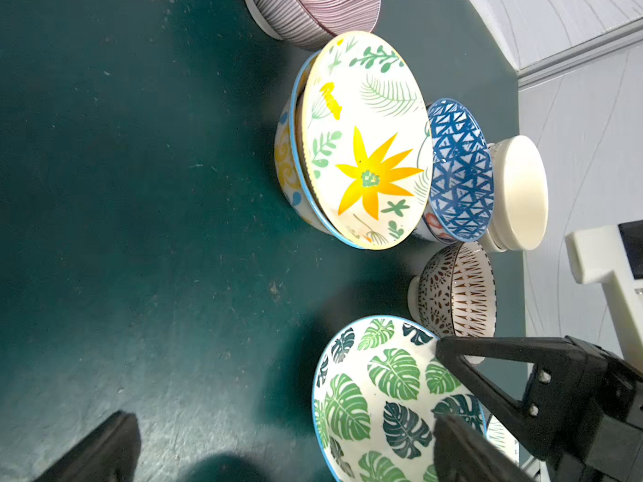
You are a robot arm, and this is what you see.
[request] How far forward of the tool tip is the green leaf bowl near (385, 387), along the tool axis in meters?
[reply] 0.107 m
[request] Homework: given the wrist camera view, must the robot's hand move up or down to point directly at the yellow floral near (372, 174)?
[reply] Up
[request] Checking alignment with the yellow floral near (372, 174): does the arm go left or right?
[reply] Right
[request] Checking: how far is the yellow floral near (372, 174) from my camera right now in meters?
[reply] 0.234 m
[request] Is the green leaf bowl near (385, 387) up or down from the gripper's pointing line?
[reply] Down
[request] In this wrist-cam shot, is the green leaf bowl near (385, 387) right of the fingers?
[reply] Yes
